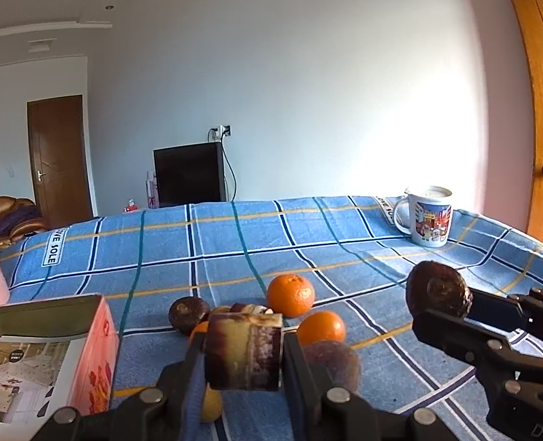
* **the spot at pixel (19, 349) distance from lens:** 0.2 m
* **distance from the spot at pixel (345, 125) to the spot at pixel (271, 414):** 1.4 m
* **depth to the spot at pixel (28, 126):** 2.8 m
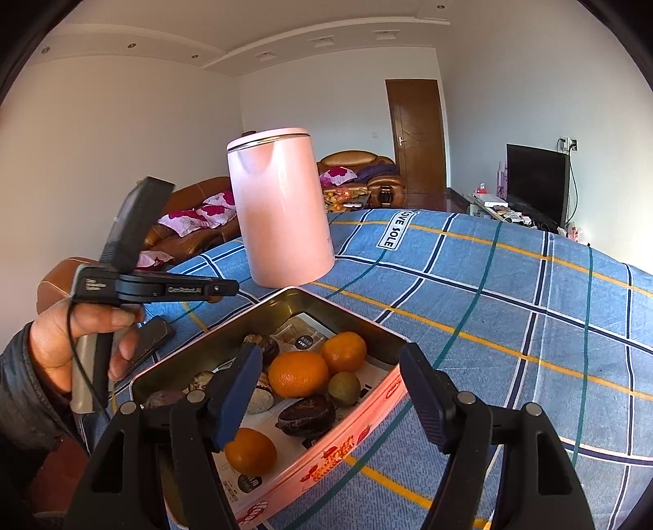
* **the spot at pixel (227, 182) distance from lens:** 3.1 m
* **distance from the spot at pixel (227, 182) to the spot at pixel (380, 274):** 3.4 m
* **depth to the spot at pixel (161, 138):** 2.2 m
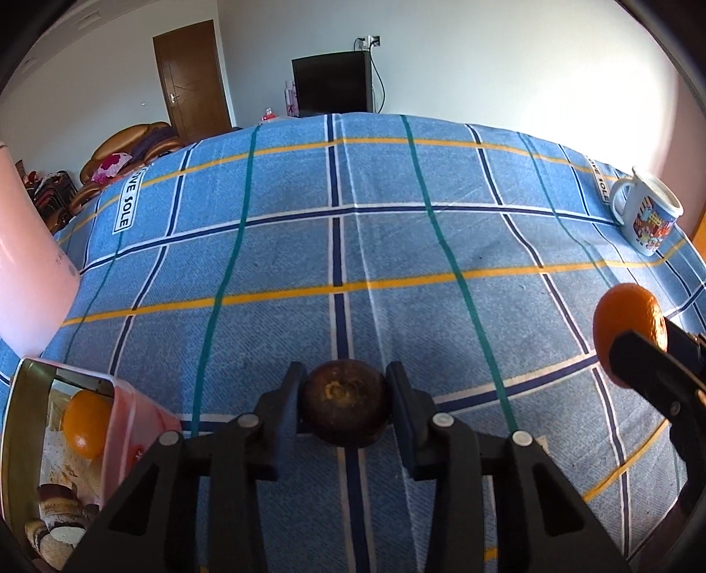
* **the spot at pixel (162, 151) distance from lens:** 2.1 m
* **distance from the spot at pixel (281, 470) to the spot at pixel (358, 72):** 1.6 m
* **depth to the spot at pixel (392, 495):** 0.1 m
